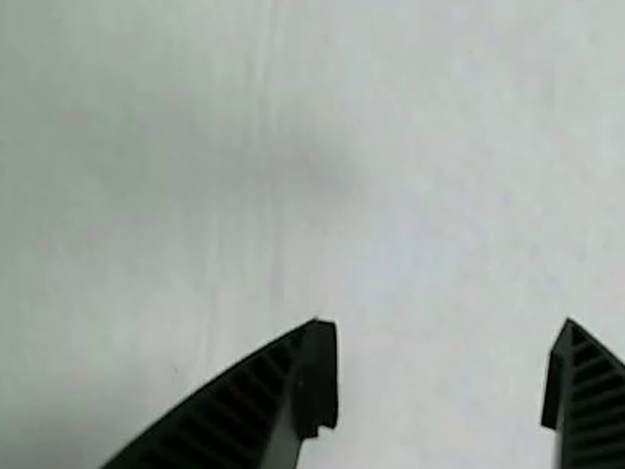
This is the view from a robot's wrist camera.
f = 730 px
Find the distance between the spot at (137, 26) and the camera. 19.0 cm
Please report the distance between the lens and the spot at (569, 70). 17.6 cm
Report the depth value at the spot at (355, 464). 18.7 cm
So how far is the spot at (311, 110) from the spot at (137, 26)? 4.9 cm
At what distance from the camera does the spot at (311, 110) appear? 18.5 cm
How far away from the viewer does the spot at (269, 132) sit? 18.6 cm
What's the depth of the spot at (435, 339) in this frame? 18.3 cm
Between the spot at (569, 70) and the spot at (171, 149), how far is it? 10.2 cm
